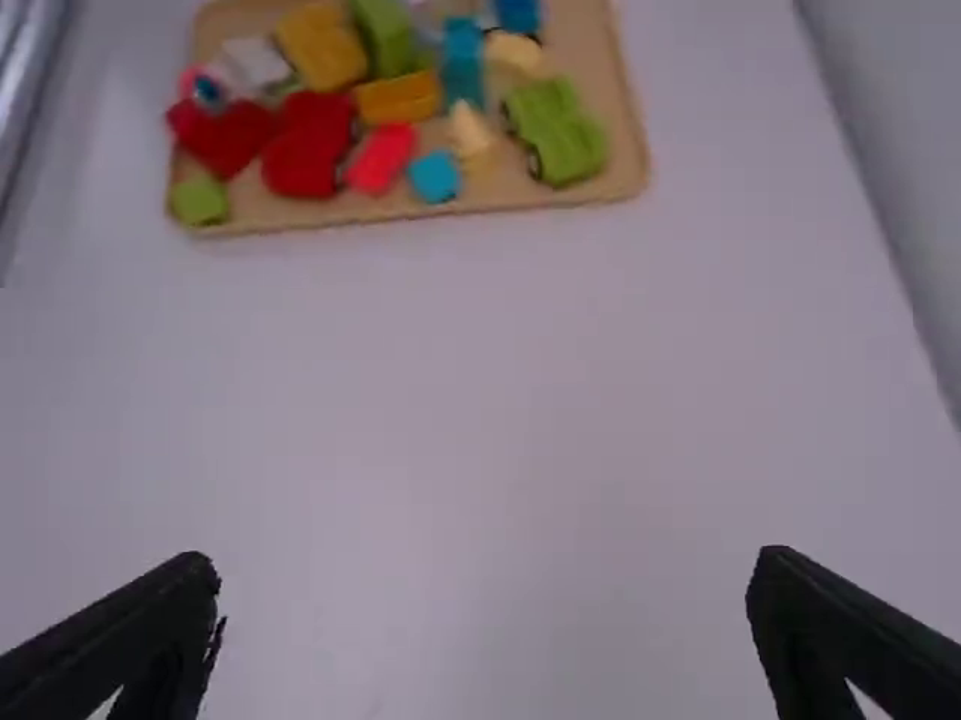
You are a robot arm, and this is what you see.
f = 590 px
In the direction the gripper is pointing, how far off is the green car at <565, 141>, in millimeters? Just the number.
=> 407
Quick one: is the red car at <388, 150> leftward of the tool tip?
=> yes
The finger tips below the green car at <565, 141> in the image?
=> yes
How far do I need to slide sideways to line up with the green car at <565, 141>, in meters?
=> 0.060 to the right
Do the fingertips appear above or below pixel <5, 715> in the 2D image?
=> above
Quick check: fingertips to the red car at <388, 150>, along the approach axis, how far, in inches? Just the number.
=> 16.4
